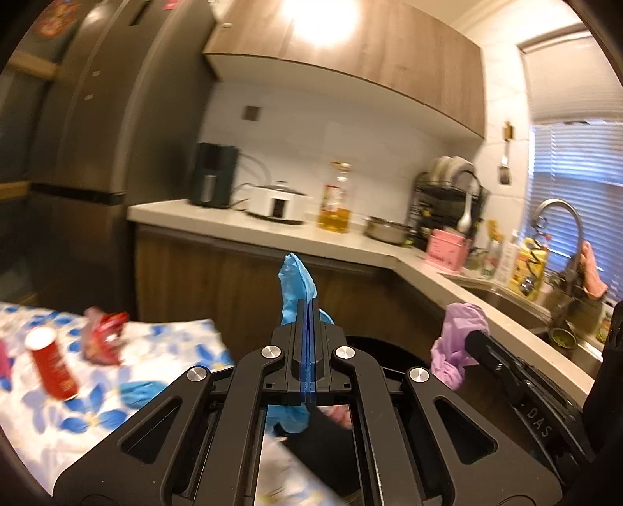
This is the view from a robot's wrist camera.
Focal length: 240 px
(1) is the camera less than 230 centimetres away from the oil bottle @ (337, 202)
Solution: yes
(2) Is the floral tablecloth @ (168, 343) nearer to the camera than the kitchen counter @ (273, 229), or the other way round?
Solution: floral tablecloth
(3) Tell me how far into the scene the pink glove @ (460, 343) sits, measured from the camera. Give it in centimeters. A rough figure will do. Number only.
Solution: 14
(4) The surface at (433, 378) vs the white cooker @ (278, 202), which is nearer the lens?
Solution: surface at (433, 378)
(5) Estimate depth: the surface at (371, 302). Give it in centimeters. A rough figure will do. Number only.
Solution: 86
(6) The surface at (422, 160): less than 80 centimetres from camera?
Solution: no
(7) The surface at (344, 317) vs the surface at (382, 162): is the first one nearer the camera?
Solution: yes
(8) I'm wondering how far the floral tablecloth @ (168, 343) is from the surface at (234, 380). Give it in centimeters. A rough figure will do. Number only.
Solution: 40
